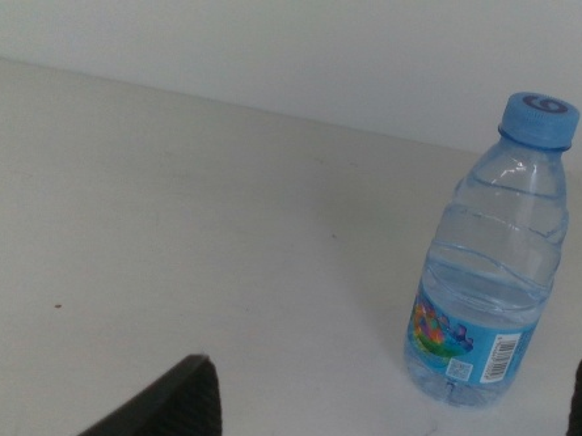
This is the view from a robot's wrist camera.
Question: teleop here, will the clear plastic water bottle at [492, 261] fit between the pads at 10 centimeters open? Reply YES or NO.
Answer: YES

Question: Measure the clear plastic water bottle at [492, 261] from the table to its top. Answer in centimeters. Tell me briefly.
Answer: Its top is 16.9 centimeters up.

